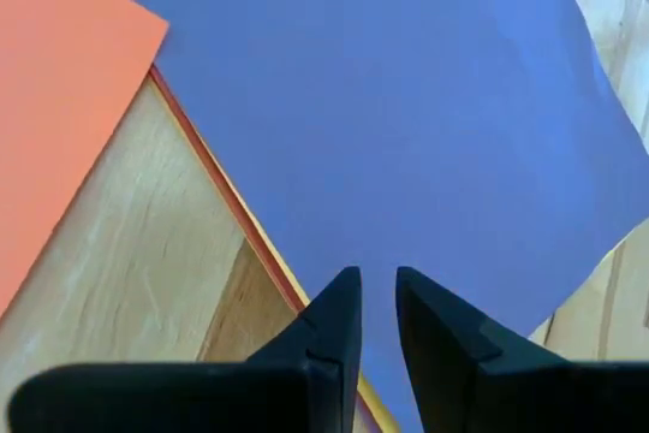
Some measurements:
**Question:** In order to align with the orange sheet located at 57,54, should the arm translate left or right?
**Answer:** For the orange sheet located at 57,54, it's left.

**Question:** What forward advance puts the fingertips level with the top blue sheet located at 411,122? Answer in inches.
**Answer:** Around 4 inches to go.

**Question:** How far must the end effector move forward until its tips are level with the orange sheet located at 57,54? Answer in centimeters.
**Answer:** 4 centimeters or so.

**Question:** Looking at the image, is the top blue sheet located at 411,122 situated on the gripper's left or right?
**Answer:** My answer: right.

